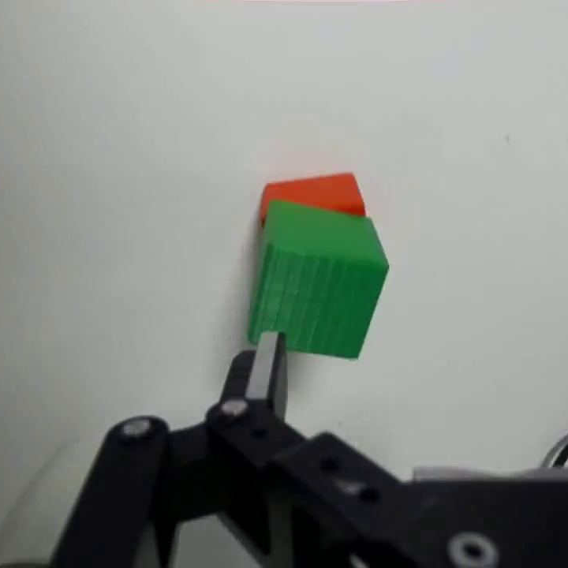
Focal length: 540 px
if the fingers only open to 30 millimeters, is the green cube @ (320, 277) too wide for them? Yes
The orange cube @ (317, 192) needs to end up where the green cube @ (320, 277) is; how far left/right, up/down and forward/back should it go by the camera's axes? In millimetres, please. 2 to the right / 43 down / 60 back
